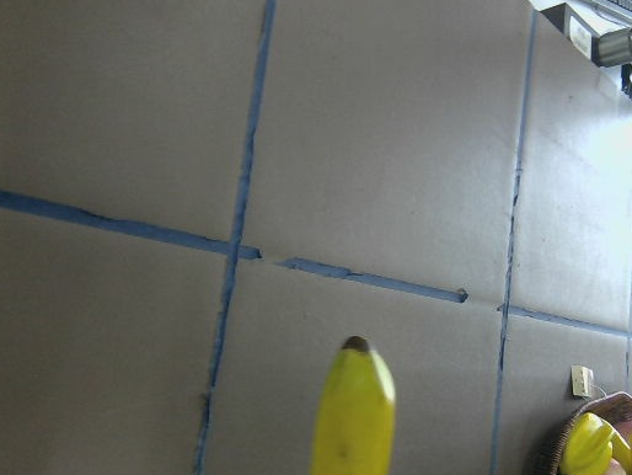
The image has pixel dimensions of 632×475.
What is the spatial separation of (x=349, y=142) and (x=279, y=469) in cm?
28.8

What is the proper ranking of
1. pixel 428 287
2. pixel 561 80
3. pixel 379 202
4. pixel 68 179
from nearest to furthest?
pixel 68 179
pixel 379 202
pixel 428 287
pixel 561 80

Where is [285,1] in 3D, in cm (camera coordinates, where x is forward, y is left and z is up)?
(48.1, 2.5, 19.4)

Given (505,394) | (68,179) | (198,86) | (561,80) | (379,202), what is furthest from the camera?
(561,80)

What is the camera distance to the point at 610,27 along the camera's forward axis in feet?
3.719

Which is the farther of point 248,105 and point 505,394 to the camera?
point 505,394

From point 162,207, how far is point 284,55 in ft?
0.555

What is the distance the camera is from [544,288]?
75.1cm

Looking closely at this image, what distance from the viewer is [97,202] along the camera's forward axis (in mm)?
373

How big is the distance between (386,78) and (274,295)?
247 mm

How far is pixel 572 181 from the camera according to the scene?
0.817 meters

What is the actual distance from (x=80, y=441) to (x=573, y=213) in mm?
712

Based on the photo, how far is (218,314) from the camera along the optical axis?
426 mm

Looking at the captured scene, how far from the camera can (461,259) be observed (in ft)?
2.066

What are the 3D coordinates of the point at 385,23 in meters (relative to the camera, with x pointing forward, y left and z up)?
(0.561, -0.068, 0.207)

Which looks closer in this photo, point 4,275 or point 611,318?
point 4,275

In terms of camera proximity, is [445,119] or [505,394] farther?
[505,394]

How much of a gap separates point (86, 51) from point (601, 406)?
2.508 feet

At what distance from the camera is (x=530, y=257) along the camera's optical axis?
2.393 feet

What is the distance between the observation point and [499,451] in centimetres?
66.5

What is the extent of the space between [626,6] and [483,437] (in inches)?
40.31

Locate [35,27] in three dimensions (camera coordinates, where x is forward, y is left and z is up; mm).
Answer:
(354, 168, 125)

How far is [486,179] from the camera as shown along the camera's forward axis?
66.9 centimetres
